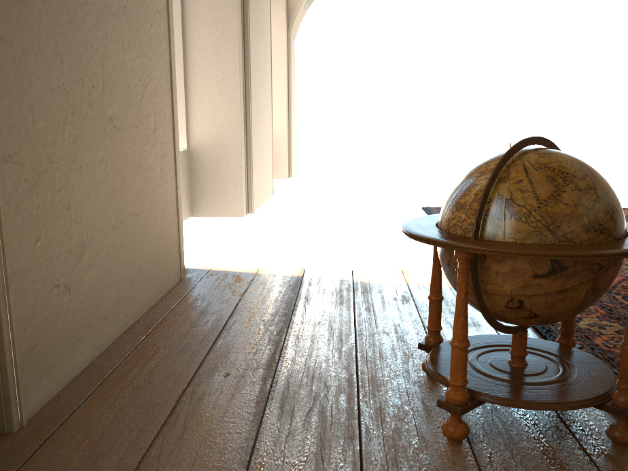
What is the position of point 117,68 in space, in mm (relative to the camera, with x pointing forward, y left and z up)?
(4350, 1412, 1194)

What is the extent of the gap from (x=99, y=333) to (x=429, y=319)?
2.18 metres

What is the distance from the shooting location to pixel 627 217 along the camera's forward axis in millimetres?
9961

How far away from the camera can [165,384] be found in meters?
3.54

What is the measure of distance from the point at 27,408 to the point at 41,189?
1.16m

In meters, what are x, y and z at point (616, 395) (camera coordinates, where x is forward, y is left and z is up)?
(2.83, -1.42, -0.75)

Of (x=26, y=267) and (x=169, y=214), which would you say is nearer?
(x=26, y=267)

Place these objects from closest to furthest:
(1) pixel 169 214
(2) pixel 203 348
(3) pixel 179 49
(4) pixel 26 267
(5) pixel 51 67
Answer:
1. (4) pixel 26 267
2. (5) pixel 51 67
3. (2) pixel 203 348
4. (1) pixel 169 214
5. (3) pixel 179 49

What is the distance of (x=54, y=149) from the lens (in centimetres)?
340

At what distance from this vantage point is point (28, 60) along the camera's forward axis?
3130 millimetres

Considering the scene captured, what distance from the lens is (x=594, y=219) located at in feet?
8.84

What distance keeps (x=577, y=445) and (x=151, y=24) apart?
4.44 meters

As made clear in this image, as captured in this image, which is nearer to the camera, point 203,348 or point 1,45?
point 1,45

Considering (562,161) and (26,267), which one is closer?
(562,161)

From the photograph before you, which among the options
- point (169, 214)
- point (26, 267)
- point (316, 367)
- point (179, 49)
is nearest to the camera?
point (26, 267)

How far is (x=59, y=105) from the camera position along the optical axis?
11.4 ft

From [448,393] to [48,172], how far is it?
243 cm

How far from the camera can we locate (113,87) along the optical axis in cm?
428

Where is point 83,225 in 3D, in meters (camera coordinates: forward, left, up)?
(3.78, 1.45, 0.06)

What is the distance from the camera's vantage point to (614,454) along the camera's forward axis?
9.11 ft

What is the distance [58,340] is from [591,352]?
3358mm

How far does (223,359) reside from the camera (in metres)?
3.92

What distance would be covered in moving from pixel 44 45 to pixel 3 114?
0.61 m
